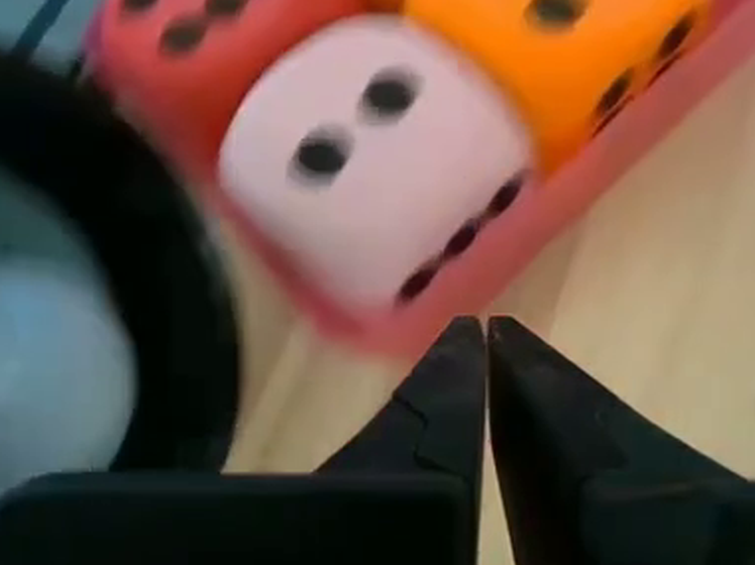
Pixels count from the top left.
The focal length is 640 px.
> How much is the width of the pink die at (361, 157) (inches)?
3.1
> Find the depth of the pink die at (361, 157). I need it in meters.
0.185
